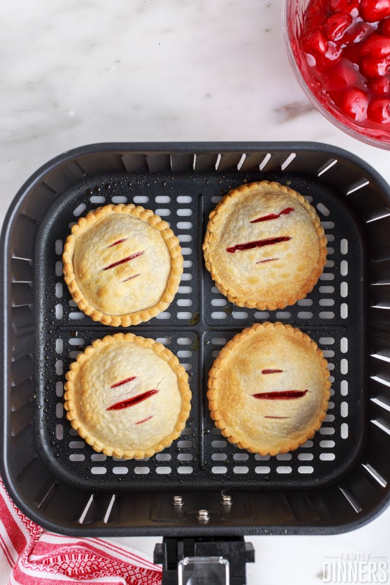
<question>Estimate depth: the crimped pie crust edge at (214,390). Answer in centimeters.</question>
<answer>48.8 cm.</answer>
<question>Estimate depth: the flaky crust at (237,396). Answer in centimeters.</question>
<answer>48.5 cm.</answer>
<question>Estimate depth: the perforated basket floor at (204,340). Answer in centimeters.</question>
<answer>49.8 cm.</answer>
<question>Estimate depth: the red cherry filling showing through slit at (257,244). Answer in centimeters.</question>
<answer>48.0 cm.</answer>
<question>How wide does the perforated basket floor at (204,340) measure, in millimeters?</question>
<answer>218 mm.</answer>
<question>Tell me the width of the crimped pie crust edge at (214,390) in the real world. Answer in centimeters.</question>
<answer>8.1 cm.</answer>
